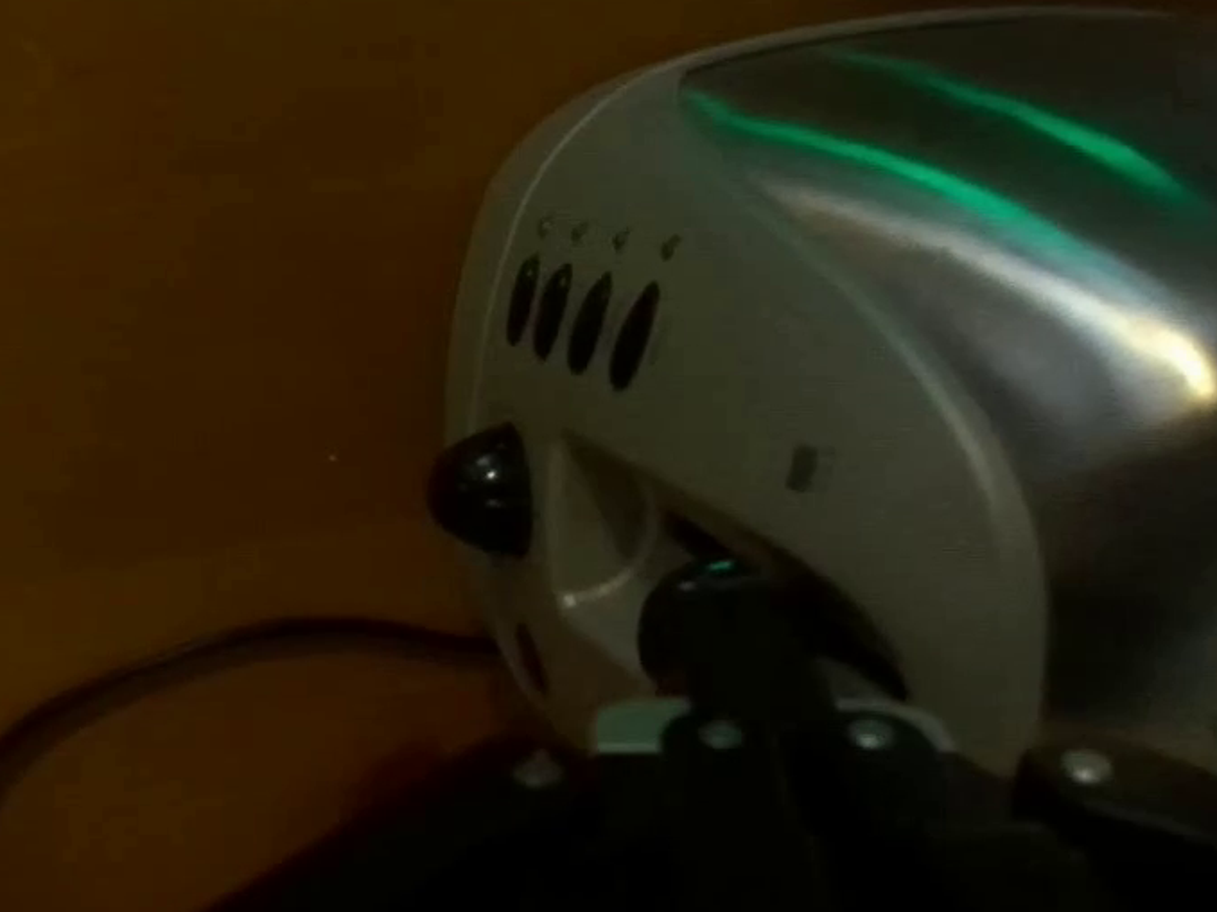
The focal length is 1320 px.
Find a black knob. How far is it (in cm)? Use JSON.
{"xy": [483, 491], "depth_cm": 24.5}
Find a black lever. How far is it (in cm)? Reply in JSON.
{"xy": [679, 622], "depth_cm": 15.8}
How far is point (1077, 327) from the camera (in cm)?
15.8
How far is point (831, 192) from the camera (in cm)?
18.6
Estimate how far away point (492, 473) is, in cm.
24.5
